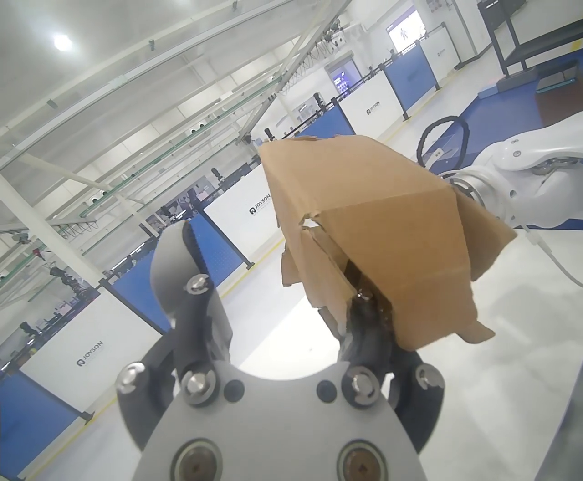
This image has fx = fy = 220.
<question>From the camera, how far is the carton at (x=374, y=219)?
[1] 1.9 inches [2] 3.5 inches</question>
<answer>[2]</answer>
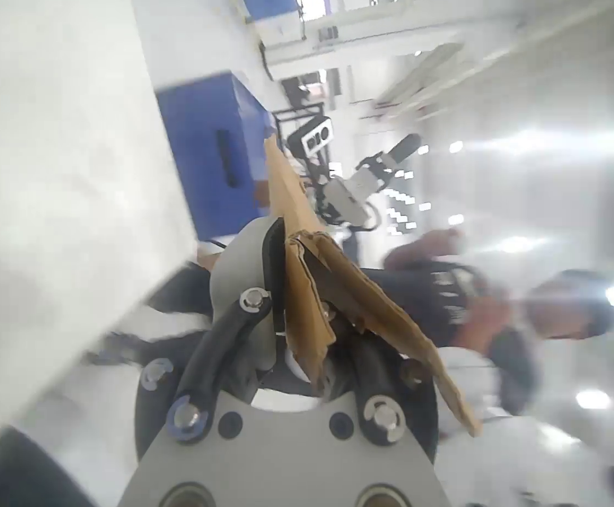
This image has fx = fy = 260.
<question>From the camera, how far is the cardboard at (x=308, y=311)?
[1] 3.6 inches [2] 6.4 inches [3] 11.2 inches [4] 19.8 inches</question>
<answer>[1]</answer>
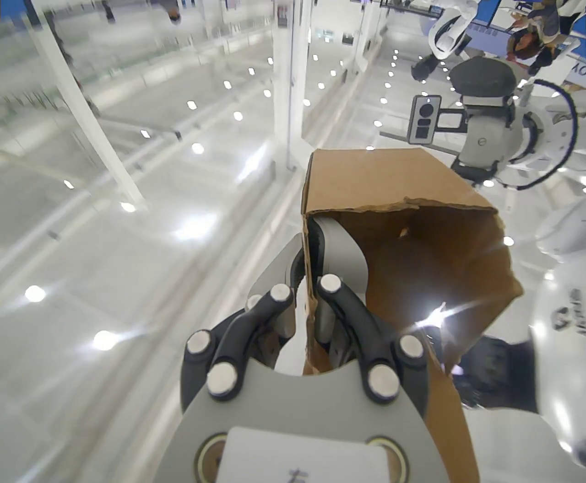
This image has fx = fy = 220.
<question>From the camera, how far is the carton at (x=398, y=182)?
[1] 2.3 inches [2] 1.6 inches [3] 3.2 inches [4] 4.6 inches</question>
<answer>[4]</answer>
